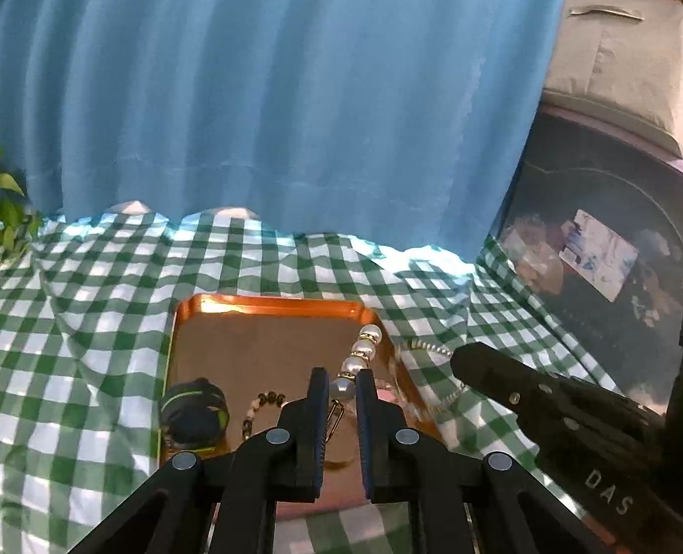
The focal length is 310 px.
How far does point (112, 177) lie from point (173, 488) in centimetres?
57.5

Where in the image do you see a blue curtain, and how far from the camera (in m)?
[264, 111], 0.442 m

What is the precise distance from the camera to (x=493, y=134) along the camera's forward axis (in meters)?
0.493

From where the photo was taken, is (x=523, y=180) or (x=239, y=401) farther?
(x=523, y=180)

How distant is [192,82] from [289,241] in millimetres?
322

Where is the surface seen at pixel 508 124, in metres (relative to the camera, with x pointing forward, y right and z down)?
(0.471, 0.321, -0.299)

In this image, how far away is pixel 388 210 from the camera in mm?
538

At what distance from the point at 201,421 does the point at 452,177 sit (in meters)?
0.553

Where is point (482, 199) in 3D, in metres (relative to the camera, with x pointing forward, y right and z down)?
(0.556, 0.283, -0.161)

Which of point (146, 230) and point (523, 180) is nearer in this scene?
point (146, 230)

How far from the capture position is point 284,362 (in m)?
0.314

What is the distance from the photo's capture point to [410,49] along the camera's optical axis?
378mm

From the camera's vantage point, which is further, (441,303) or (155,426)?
(441,303)

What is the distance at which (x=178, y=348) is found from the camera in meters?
0.286

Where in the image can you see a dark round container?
(611,259)

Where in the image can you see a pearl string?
[431, 349]

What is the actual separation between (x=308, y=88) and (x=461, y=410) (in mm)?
479

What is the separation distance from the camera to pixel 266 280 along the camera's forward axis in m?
0.419

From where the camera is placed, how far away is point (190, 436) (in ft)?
0.645

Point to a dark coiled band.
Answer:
(195, 414)

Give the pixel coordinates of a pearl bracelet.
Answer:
[362, 347]

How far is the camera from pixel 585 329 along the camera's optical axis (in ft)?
1.417

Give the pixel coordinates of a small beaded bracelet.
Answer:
(264,401)
